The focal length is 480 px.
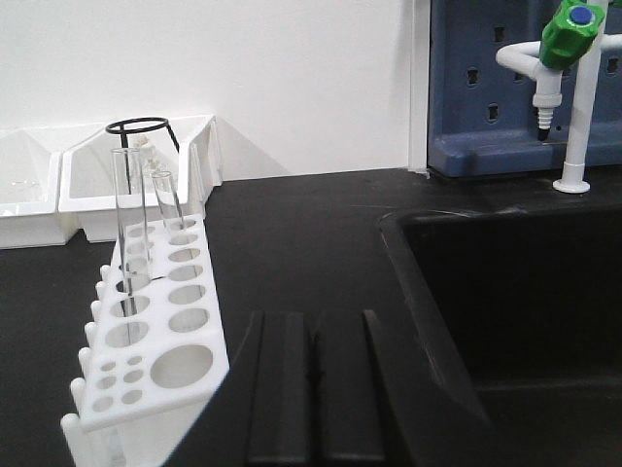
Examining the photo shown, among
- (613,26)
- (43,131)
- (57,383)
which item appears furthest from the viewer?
(43,131)

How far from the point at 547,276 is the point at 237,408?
0.640 m

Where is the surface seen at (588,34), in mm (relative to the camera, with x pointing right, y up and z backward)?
(221, 146, -387)

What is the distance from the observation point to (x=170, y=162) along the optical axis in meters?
0.685

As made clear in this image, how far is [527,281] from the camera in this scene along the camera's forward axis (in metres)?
0.634

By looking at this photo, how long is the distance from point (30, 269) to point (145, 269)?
32.0 cm

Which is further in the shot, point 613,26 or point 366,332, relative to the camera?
point 613,26

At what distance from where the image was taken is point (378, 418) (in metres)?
0.080

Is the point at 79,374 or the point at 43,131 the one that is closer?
the point at 79,374

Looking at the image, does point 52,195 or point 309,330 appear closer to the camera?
point 309,330

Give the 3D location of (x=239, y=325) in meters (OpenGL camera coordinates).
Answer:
(-0.063, -0.096, -0.431)

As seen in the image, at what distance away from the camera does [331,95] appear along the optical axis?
2.478 ft

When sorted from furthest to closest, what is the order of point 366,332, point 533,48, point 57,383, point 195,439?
point 533,48, point 57,383, point 366,332, point 195,439

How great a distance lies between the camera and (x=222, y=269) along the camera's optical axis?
526mm

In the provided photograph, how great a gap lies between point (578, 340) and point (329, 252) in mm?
388

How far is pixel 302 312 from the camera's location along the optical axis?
44.4cm

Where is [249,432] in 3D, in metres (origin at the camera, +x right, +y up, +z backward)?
(-0.009, -0.032, -0.073)

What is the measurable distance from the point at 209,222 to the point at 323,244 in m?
0.174

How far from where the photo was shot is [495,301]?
644 millimetres

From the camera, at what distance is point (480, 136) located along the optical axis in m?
0.736

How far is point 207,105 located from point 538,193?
0.501m

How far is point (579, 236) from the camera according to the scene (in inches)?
24.04

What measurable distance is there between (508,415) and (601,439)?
4.20 inches
